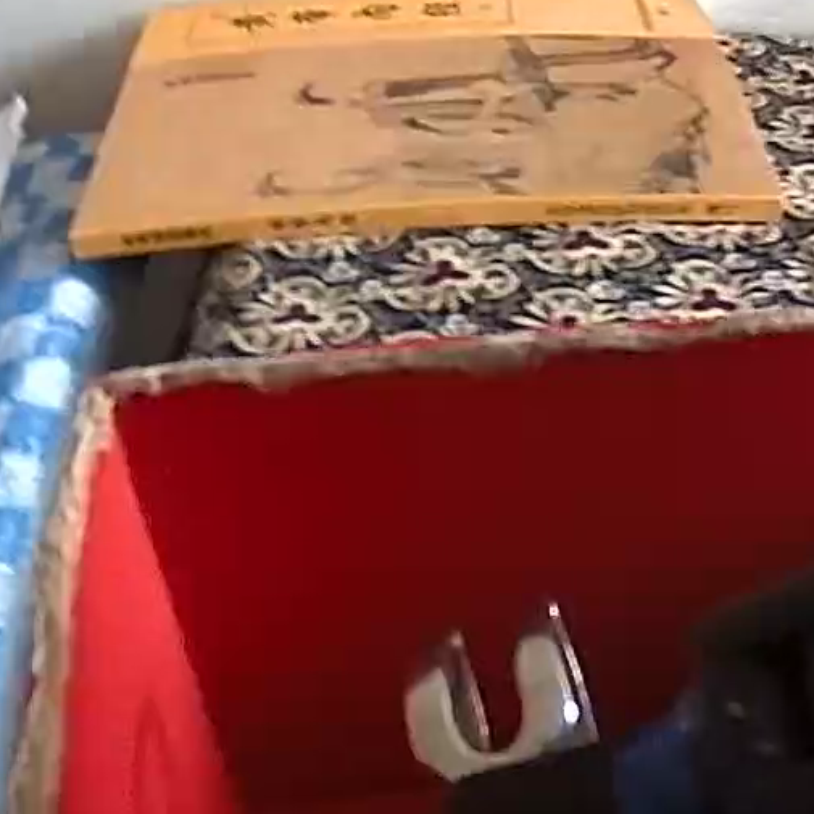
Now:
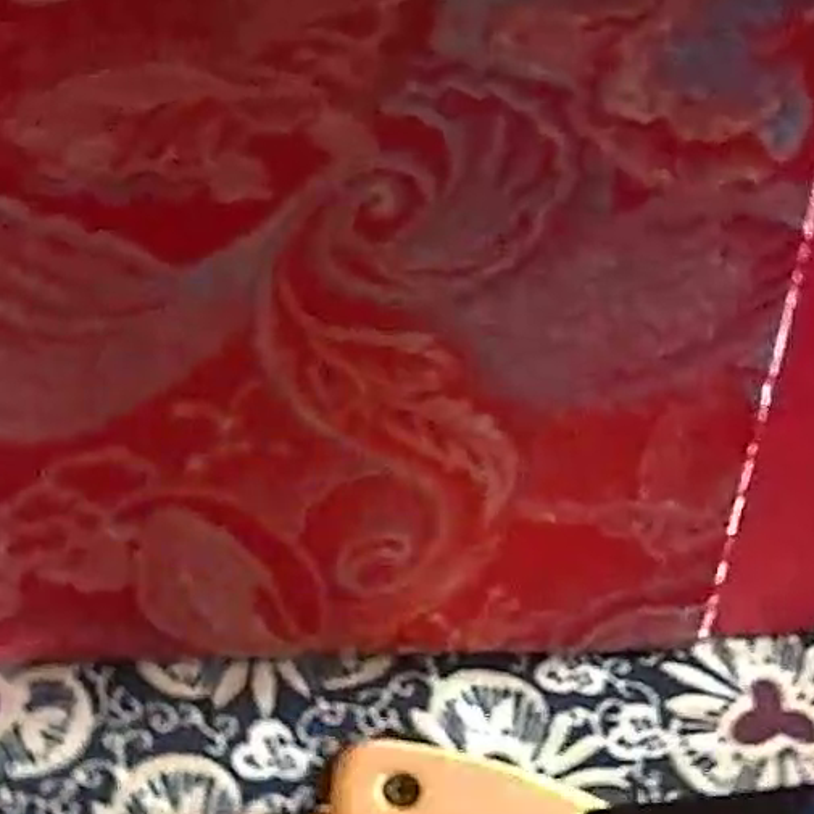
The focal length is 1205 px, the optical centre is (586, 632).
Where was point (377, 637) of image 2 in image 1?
out of view
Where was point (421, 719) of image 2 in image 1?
out of view
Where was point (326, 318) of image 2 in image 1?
out of view
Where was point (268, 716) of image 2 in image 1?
out of view
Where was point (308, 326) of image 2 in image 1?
out of view
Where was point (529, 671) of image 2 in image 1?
out of view
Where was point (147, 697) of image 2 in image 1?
out of view
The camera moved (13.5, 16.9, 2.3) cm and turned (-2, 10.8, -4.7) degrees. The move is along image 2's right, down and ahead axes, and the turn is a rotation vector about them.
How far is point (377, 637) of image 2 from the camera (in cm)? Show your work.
Match in image 1: out of view, so can't triangulate
Depth ~ 18.2 cm
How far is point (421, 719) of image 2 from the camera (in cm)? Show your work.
Match in image 1: out of view, so can't triangulate
Depth ~ 18.3 cm
